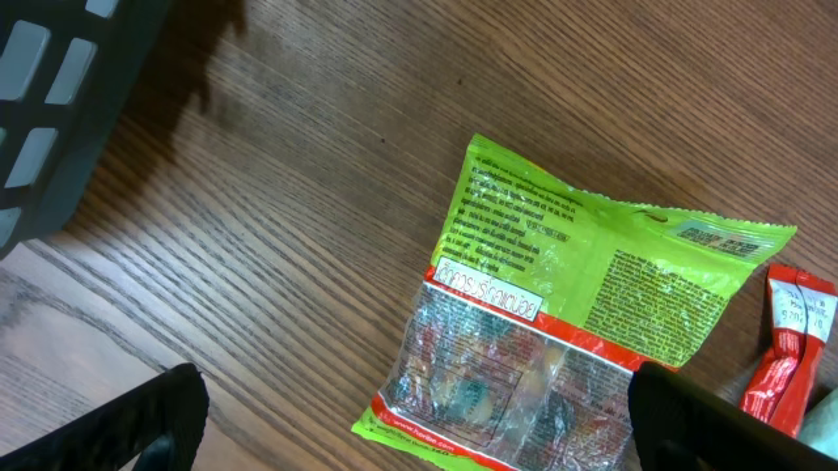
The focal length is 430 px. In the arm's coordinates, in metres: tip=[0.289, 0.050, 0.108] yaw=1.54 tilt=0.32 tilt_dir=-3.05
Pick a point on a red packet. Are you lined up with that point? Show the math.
Red packet: at (778, 365)
Where the gripper would land: (428, 274)
Gap right in the picture ≈ 0.167 m
Gap up in the picture ≈ -0.041 m
Picture right, in the arm's axes = (cos(yaw), sin(yaw)) = (cos(1.54), sin(1.54)) = (0.031, 1.000)
Picture up, in the arm's axes = (-sin(yaw), cos(yaw)) = (-1.000, 0.031)
Move = gap right × picture right + gap up × picture up = 0.167 × (0.031, 1.000) + (-0.041) × (-1.000, 0.031) = (0.046, 0.166) m
New position = tip + move = (0.289, 0.050) + (0.046, 0.166) = (0.335, 0.216) m
Length of the move = √(0.046² + 0.166²) = 0.172 m
Lined up (within 0.02 m)? 0.172 ≥ 0.02, so no
